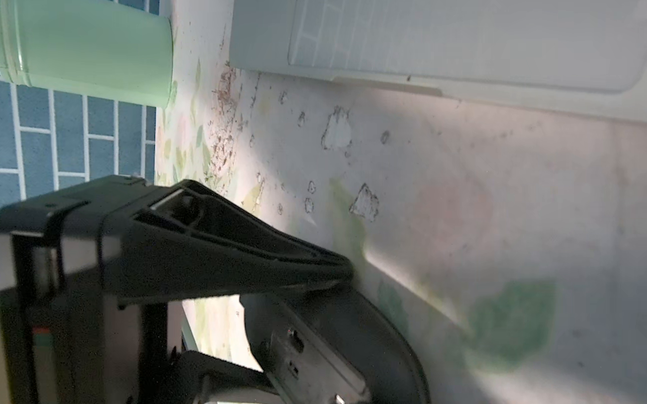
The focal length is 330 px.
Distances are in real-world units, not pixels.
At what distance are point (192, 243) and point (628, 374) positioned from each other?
0.369 ft

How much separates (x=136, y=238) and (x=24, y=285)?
0.092ft

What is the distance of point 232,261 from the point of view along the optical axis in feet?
0.36

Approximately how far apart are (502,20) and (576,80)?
0.081ft

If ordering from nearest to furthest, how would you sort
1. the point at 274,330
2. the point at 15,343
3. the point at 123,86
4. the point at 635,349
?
the point at 635,349 < the point at 15,343 < the point at 274,330 < the point at 123,86

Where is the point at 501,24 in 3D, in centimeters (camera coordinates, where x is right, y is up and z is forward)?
(4.6, 4.2, 8.6)

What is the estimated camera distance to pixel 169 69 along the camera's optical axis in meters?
0.43

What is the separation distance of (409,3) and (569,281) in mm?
89

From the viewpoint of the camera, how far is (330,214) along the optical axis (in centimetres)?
15.2

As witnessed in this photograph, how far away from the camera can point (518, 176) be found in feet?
0.28

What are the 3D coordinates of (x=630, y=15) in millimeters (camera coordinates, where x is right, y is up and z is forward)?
(60, 34, 64)

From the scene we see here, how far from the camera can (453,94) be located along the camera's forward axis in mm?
96

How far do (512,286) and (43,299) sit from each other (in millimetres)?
124

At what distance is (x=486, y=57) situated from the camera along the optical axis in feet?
0.29

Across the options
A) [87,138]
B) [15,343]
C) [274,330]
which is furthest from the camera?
[87,138]

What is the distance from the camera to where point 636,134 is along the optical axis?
6.5 centimetres

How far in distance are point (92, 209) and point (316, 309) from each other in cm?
7.9

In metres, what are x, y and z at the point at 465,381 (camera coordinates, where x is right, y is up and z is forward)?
(0.042, -0.050, 0.095)

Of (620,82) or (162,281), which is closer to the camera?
(620,82)

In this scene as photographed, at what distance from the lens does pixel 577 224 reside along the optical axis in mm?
73

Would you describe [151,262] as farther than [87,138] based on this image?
No

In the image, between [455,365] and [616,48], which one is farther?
[455,365]

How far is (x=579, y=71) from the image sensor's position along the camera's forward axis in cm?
7.2
